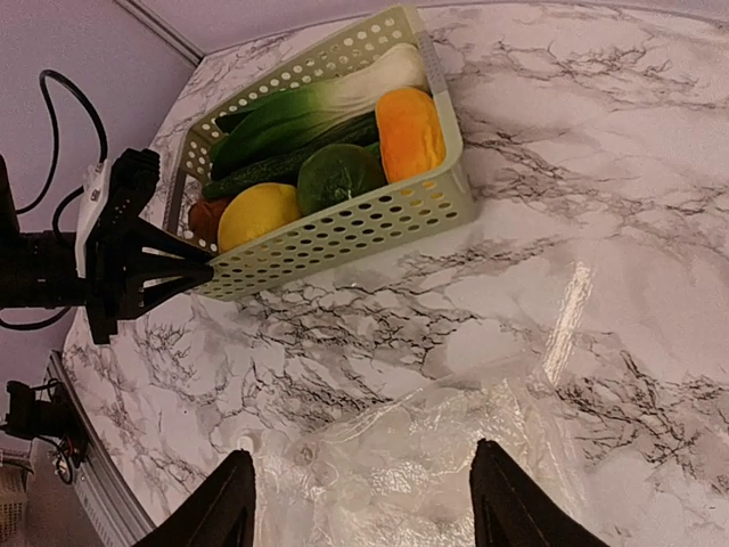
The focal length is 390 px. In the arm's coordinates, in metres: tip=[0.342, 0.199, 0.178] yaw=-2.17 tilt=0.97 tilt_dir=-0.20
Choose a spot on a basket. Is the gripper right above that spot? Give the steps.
Basket: at (428, 204)
Where the gripper would land: (486, 440)
Offset right in the image ≈ -0.013 m
Offset up in the image ≈ 0.154 m
Image right, in the arm's axes = (cos(yaw), sin(yaw)) = (cos(-2.17), sin(-2.17)) = (-0.564, -0.826)
Image up, in the arm's axes = (-sin(yaw), cos(yaw)) = (0.826, -0.564)
Move = offset right * image right + offset up * image up = -0.013 * (-0.564, -0.826) + 0.154 * (0.826, -0.564) = (0.135, -0.076) m
Target = tip + move = (0.342, 0.199) + (0.135, -0.076) = (0.477, 0.123) m
Length of the move = sqrt(0.135^2 + (-0.076)^2) = 0.155 m
Lined up (within 0.02 m)? 0.155 >= 0.02, so no
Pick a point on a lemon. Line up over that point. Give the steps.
Lemon: at (264, 207)
Where the gripper would land: (486, 440)
Offset right in the image ≈ -0.135 m
Offset up in the image ≈ 0.176 m
Image right, in the arm's axes = (cos(yaw), sin(yaw)) = (cos(-2.17), sin(-2.17)) = (-0.564, -0.826)
Image up, in the arm's axes = (-sin(yaw), cos(yaw)) = (0.826, -0.564)
Move = offset right * image right + offset up * image up = -0.135 * (-0.564, -0.826) + 0.176 * (0.826, -0.564) = (0.222, 0.012) m
Target = tip + move = (0.342, 0.199) + (0.222, 0.012) = (0.564, 0.211) m
Length of the move = sqrt(0.222^2 + 0.012^2) = 0.222 m
Lined up before moving (within 0.02 m)? 0.222 >= 0.02, so no
